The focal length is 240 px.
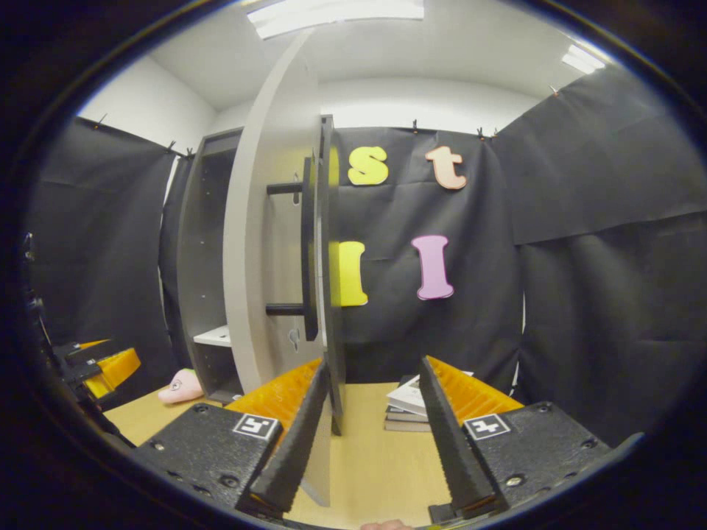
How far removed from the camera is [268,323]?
0.496 feet

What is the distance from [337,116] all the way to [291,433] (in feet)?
5.083

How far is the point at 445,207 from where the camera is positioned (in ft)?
3.254

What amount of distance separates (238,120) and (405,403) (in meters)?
2.252

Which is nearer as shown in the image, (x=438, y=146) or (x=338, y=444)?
(x=338, y=444)

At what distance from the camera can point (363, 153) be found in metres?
1.063

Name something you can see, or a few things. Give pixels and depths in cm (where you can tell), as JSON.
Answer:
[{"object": "door", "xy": [259, 243], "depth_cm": 14.6}, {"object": "pink soft toy", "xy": [183, 385]}, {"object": "wooden table", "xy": [370, 471]}]

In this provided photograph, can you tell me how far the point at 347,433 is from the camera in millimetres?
504

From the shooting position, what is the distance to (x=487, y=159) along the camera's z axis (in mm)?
976

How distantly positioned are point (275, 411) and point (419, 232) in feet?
3.273

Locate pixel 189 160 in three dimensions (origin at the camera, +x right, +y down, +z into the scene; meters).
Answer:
(-1.124, -0.804, 1.161)

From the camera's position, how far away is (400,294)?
0.971 m

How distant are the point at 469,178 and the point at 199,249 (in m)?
1.146

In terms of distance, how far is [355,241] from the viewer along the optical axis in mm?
1020

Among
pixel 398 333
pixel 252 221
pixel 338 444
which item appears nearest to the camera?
pixel 252 221

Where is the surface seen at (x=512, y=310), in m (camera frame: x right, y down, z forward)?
(0.715, 0.230, 0.873)

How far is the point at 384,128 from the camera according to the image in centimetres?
110.0
